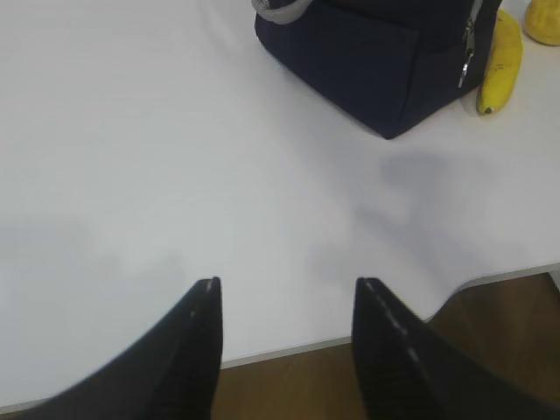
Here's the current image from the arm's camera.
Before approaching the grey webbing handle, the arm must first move 0.0 cm to the left and 8.6 cm up.
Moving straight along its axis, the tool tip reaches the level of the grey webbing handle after 26.6 cm.
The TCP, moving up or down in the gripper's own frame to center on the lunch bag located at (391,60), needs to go 5.6 cm up.
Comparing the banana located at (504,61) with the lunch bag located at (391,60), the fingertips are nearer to the lunch bag.
